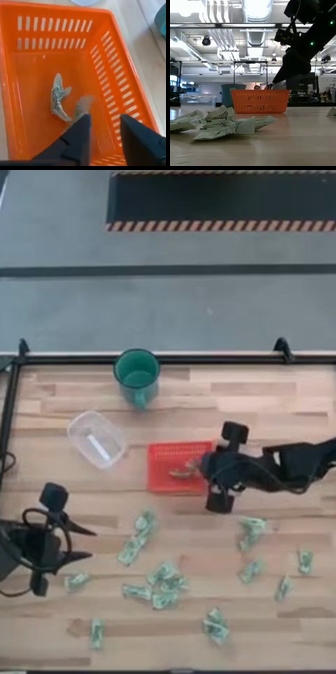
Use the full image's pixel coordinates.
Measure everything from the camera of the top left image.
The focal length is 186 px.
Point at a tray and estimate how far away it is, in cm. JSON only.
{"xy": [99, 59], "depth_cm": 21.0}
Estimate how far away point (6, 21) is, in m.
0.158
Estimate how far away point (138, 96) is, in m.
0.164
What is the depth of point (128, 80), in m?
0.173
